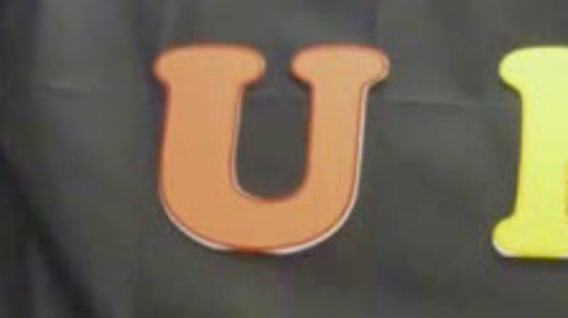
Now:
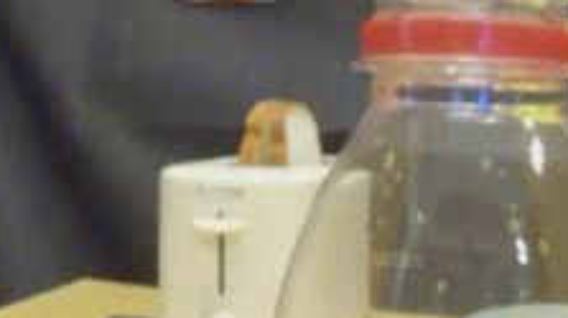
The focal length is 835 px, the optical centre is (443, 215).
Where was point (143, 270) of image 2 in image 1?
out of view
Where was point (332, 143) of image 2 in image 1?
out of view
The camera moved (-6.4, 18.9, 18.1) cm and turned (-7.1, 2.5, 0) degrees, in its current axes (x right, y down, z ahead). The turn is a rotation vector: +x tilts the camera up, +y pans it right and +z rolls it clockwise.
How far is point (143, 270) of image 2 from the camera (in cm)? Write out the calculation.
Same point in image 1: out of view, so can't triangulate
Depth by eye ~ 90.0 cm
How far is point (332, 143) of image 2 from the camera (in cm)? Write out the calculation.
Same point in image 1: out of view, so can't triangulate
Depth by eye ~ 86.1 cm
